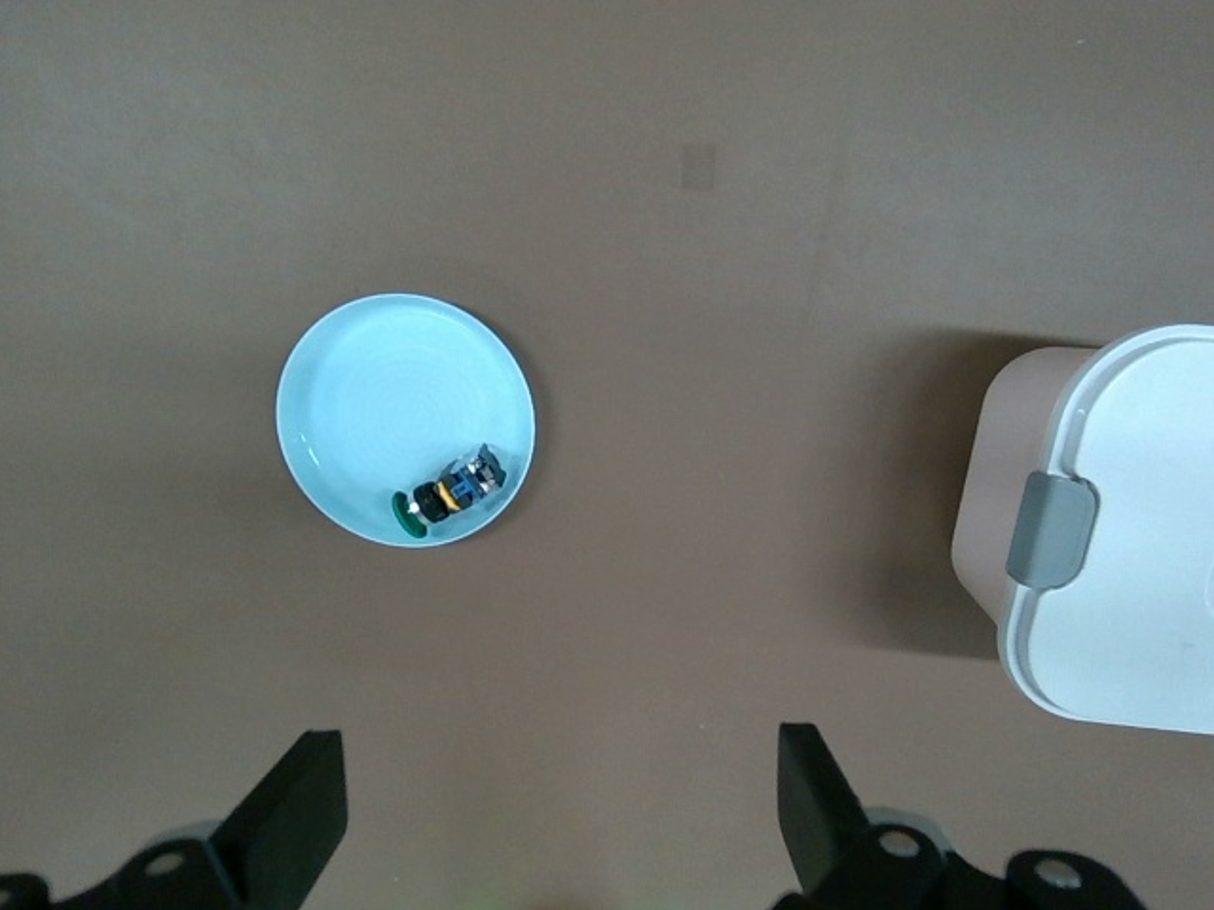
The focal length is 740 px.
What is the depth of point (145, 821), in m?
0.632
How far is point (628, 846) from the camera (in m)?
0.638
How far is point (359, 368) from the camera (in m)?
0.534
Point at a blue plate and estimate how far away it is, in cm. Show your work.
Pixel: (399, 383)
Edges: (277, 420), (533, 420)
Size in the image = 533 − 277 = 256 px
Actual size ≈ 18.5 cm
Distance from the camera = focal length × actual size ÷ size in the image = 740 × 18.5 ÷ 256 = 53.5 cm
